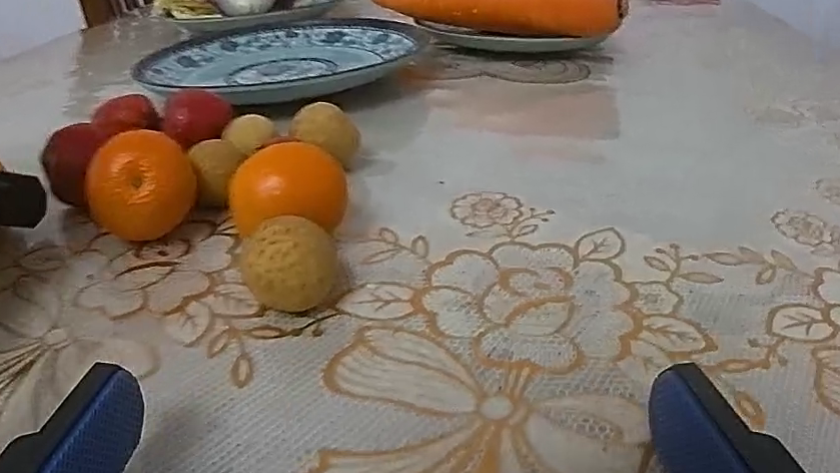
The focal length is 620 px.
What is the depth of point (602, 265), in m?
0.171
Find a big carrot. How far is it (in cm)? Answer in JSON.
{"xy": [539, 0], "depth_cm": 36.0}
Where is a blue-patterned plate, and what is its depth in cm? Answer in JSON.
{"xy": [266, 63], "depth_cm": 38.1}
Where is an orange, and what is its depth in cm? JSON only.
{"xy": [138, 176], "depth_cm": 17.5}
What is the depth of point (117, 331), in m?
0.148
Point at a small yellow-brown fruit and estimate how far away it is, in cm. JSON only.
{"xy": [288, 259], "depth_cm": 14.7}
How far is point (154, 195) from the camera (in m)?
0.176
